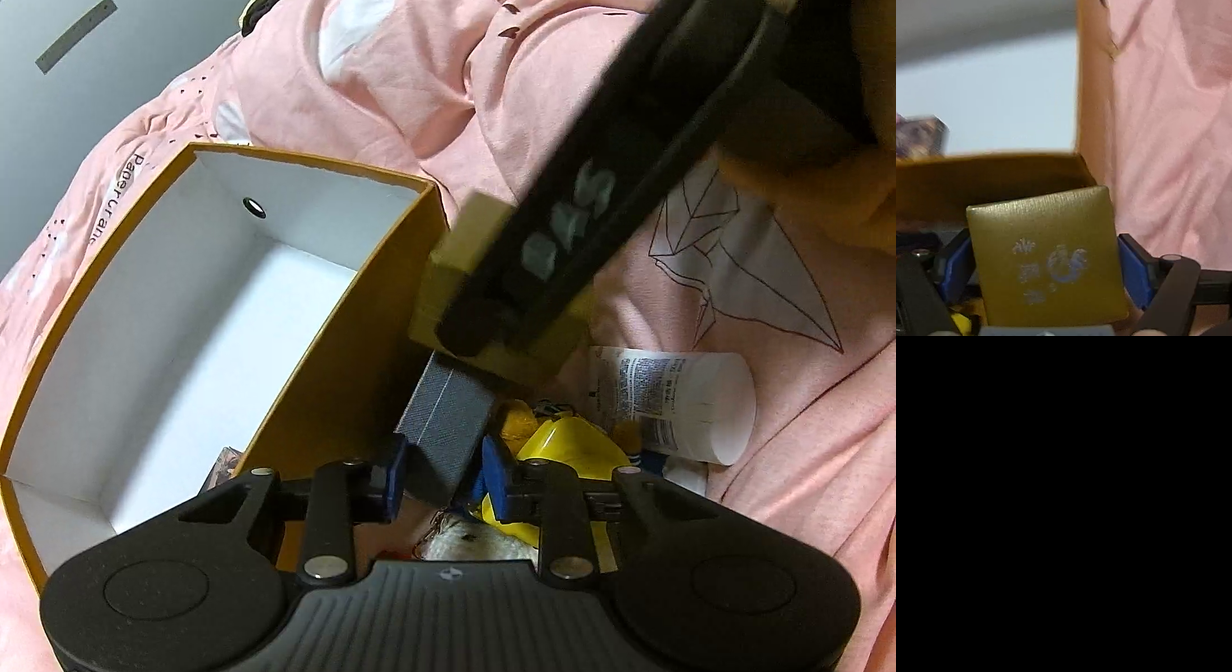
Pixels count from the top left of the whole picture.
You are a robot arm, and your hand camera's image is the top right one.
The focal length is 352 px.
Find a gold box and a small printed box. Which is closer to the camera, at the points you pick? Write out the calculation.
Gold box: at (1049, 257), depth ≈ 12.2 cm
Small printed box: at (918, 133), depth ≈ 30.2 cm
Compare the depths: 12.2 < 30.2
Closer to the camera: gold box
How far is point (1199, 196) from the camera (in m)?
0.192
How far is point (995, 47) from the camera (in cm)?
34.9
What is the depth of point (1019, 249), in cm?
12.2
